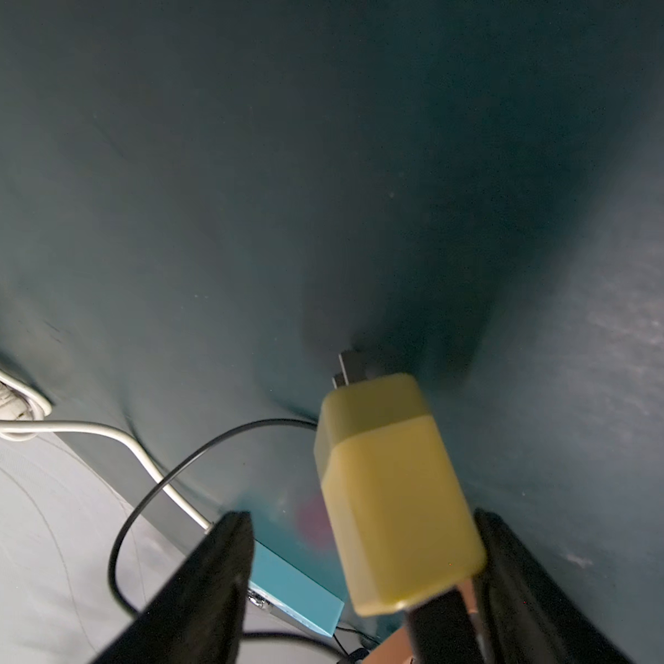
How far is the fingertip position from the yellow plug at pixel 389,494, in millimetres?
Roughly 24 mm.
